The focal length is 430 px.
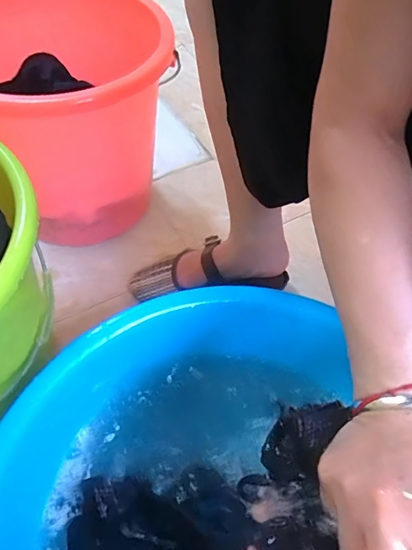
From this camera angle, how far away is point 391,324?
0.944 feet

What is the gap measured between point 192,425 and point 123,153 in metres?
0.359

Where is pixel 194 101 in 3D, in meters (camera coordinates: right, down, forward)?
(-0.026, -0.394, 0.975)

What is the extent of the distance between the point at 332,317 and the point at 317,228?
0.212 meters

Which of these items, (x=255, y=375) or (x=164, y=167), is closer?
(x=255, y=375)

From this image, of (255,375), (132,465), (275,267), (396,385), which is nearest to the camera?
(396,385)

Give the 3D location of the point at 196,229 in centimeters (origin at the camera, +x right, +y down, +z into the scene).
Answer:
(-1.7, -8.0, 74.9)

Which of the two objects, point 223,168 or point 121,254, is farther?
point 121,254

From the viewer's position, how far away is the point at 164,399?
1.715ft

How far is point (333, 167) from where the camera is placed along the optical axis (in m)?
0.314

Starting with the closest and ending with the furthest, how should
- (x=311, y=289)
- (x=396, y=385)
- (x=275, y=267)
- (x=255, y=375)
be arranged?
(x=396, y=385) < (x=255, y=375) < (x=275, y=267) < (x=311, y=289)

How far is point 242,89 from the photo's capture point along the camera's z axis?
16.00 inches

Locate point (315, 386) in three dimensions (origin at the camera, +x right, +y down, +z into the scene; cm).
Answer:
(13.9, 14.2, 54.7)

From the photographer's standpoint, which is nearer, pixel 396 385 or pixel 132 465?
pixel 396 385

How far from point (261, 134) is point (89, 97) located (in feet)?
0.634

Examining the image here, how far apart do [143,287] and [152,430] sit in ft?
0.746

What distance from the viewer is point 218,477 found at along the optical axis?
49.2 cm

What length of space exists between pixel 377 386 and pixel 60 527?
1.205ft

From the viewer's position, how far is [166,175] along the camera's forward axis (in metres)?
0.827

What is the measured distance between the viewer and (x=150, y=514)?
457 mm

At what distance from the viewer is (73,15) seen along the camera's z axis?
638mm

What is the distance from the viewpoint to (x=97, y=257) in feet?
2.308

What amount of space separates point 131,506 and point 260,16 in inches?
19.55
